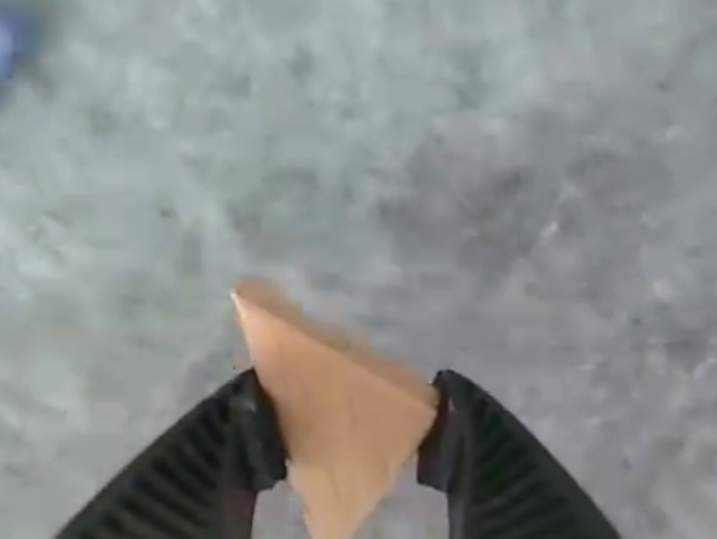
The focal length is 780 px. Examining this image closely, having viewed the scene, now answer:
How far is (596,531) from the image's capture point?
0.304ft

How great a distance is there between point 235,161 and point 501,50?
48 millimetres

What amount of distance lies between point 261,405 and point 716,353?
0.090m

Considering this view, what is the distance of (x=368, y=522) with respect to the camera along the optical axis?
16.7cm

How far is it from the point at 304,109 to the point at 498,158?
0.034 m

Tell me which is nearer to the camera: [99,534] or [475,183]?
[99,534]

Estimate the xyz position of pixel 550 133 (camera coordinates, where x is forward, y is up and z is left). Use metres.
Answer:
(0.134, 0.023, -0.033)

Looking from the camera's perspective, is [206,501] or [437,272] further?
[437,272]

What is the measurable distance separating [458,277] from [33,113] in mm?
78

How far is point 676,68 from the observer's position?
0.129 m

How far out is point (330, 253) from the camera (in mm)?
142

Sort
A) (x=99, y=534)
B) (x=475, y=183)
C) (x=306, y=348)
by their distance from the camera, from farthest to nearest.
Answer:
(x=475, y=183) > (x=306, y=348) > (x=99, y=534)

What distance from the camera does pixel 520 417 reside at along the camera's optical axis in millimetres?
157

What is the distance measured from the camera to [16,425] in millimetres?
156

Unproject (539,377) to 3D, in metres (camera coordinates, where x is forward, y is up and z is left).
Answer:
(0.153, -0.021, -0.035)

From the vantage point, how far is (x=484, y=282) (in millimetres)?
145

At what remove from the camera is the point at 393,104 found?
0.431 feet

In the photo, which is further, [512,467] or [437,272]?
[437,272]

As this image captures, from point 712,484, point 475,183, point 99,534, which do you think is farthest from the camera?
point 712,484

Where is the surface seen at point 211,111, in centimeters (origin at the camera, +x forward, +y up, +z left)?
(13.1, 2.6, 2.5)

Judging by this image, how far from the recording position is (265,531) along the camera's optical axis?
0.167m

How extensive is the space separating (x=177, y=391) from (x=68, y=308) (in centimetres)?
2.6
